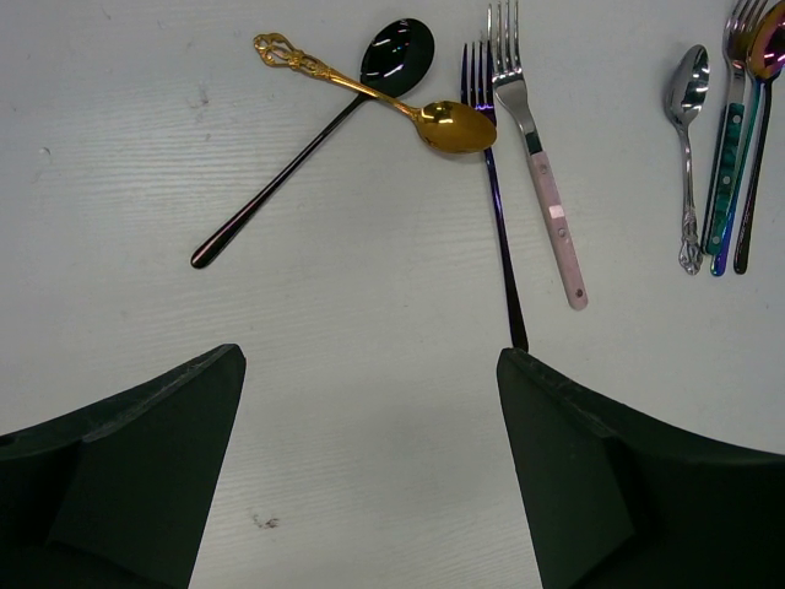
How far ahead along the tool axis is the dark fork seen at <475, 76> from the TCP? Answer in m.

0.240 meters or so.

How far ahead along the tool axis is the gold spoon seen at <450, 128> from the TCP? Answer in m.

0.200 meters or so.

How far ahead along the tool axis is the black spoon seen at <399, 55> from the TCP? Answer in m.

0.225 meters or so.

So is the gold spoon seen at <450, 128> left of the fingers, or right of them?

My answer: right.

Are you pointing at the black spoon seen at <399, 55> closely enough that the miss is under 0.03 meters? (Y/N)

Y

